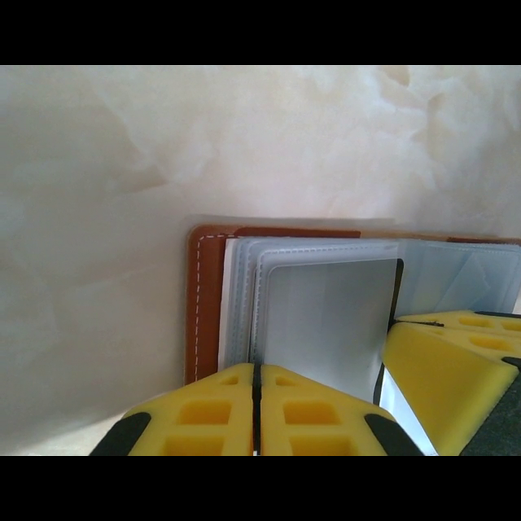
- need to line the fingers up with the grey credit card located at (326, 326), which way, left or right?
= right
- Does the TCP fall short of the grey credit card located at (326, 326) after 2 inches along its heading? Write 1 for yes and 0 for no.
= 0
